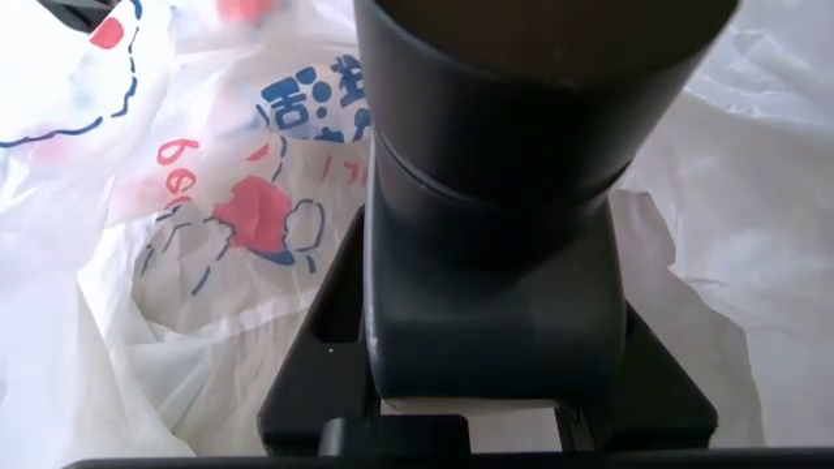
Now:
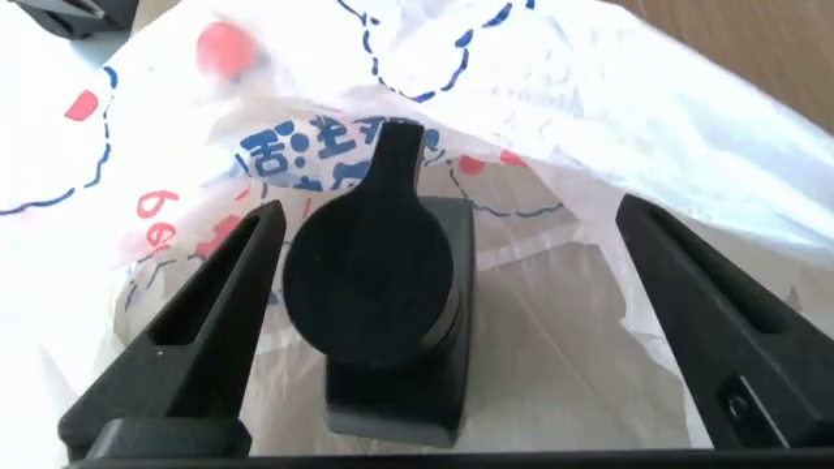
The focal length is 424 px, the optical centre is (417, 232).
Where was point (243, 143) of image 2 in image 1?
[263, 94]
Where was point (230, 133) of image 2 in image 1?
[250, 82]
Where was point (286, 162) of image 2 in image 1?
[307, 113]
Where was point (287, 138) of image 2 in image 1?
[308, 88]
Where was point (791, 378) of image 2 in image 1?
on the gripper
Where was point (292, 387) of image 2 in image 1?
hidden
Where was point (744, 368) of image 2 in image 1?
on the gripper
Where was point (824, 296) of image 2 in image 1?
out of view
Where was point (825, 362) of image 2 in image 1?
on the gripper
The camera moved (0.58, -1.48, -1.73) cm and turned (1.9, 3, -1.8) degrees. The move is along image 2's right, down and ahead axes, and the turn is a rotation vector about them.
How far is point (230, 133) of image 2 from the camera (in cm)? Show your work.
In image 1: (250, 82)
Lens distortion: small
With the camera's turn undone = (250, 82) rotated by (-1.9, -3, 1.8) degrees = (231, 89)
Parallax in y = 89 − 133 = -44 px
Pixels from centre = 89 − 232 = -143 px
Depth = (focal length × move down − pixels from centre × move ahead) / parallax = (424 × (-1.48) − (-143) × (-1.73)) / (-44) = (-627.52 − 247.39) / (-44) = -874.91 / (-44) = 19.9 cm
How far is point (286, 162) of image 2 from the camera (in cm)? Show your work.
In image 1: (307, 113)
Lens distortion: small
With the camera's turn undone = (307, 113) rotated by (-1.9, -3, 1.8) degrees = (288, 123)
Parallax in y = 123 − 162 = -39 px
Pixels from centre = 123 − 232 = -109 px
Depth = (focal length × move down − pixels from centre × move ahead) / parallax = (424 × (-1.48) − (-109) × (-1.73)) / (-39) = (-627.52 − 188.57) / (-39) = -816.09 / (-39) = 20.9 cm
